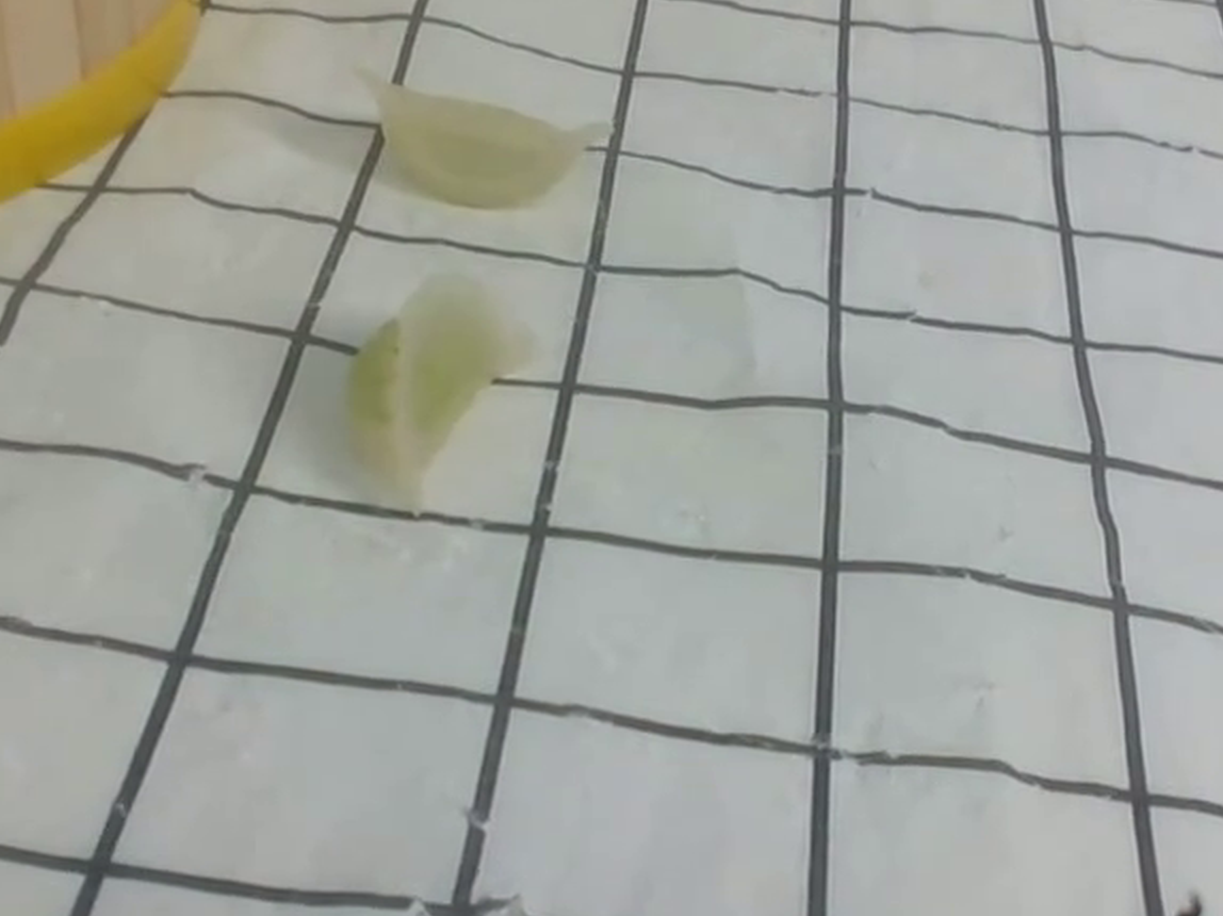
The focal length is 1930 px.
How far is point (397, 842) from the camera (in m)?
0.260
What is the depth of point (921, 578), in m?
0.306
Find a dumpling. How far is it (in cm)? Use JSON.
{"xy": [448, 348], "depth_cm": 33.9}
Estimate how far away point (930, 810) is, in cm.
27.1
